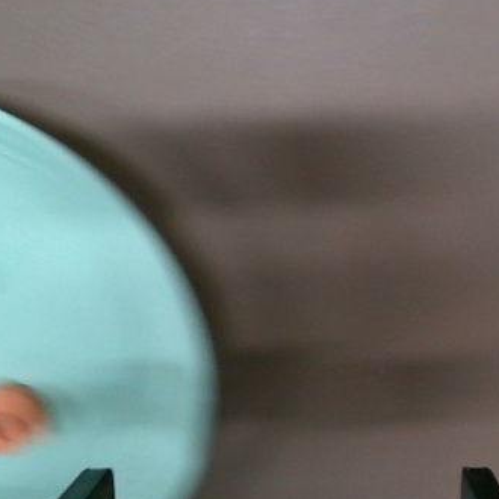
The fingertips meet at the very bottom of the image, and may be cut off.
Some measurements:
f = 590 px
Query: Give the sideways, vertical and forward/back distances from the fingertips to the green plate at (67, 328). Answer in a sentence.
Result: Travel 81 mm left, 34 mm up and 44 mm forward.
